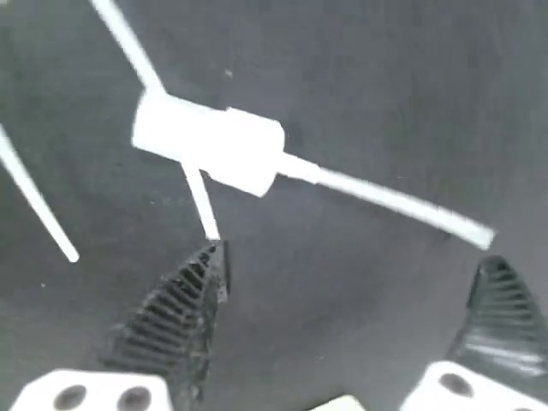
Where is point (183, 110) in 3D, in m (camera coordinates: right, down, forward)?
(-0.026, -0.028, 0.121)

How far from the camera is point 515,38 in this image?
0.413ft

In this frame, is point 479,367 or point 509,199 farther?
point 509,199

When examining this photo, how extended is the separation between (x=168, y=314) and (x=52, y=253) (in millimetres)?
66

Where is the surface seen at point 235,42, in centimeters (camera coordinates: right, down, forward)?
(-0.9, -4.6, 11.3)

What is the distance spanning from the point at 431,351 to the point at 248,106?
16.6 cm

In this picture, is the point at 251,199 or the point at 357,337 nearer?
the point at 251,199

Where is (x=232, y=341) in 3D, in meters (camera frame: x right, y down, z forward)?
(-0.016, 0.063, 0.178)

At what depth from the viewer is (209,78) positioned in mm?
117

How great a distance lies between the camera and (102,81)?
4.44 inches

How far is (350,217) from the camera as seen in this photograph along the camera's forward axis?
0.505 feet

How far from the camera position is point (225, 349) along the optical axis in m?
0.18

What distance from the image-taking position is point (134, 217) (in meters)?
0.14

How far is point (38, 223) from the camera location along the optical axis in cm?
13.1

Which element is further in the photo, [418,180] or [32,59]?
[418,180]

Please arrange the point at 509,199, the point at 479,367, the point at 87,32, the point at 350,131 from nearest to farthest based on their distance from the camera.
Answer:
the point at 479,367, the point at 87,32, the point at 350,131, the point at 509,199

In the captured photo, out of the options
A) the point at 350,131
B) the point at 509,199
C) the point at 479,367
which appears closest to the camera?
the point at 479,367

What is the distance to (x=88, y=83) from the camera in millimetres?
112

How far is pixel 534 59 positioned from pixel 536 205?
0.213 feet

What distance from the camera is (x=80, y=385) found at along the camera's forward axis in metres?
0.07

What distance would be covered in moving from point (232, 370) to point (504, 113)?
159mm

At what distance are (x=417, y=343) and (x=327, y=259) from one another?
0.08 metres
